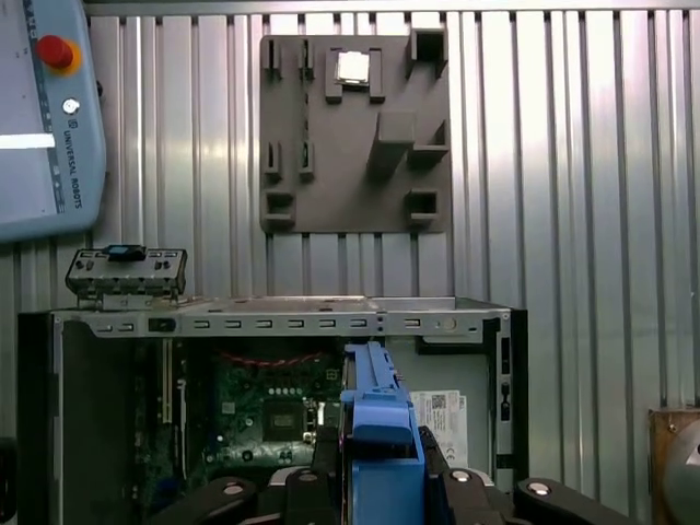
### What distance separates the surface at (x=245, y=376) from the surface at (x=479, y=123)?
~378 mm.

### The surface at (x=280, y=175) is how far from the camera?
~457 mm.

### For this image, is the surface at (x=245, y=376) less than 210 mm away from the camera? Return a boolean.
False

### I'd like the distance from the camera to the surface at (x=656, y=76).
~485 mm.

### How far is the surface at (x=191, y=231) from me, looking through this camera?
~471 mm.

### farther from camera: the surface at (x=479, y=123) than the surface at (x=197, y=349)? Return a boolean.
True

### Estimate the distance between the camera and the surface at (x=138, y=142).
~472 mm.

